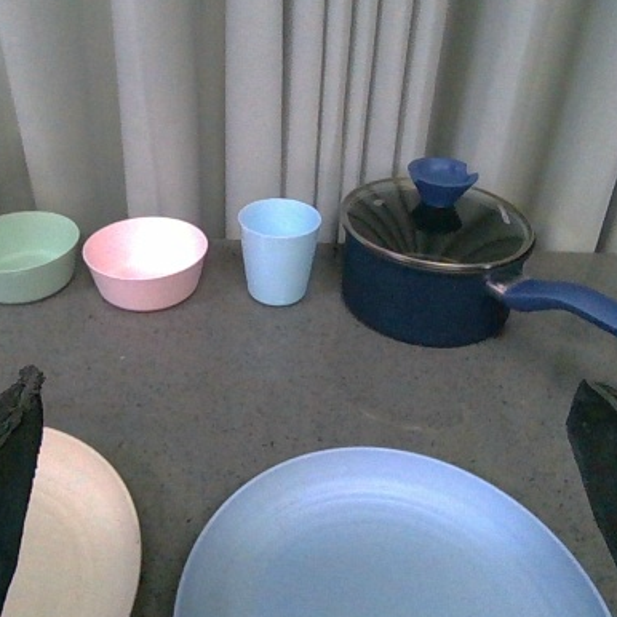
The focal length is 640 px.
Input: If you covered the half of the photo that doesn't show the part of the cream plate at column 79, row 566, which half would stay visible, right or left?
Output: left
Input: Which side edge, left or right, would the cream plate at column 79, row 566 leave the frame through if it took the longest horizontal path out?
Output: right
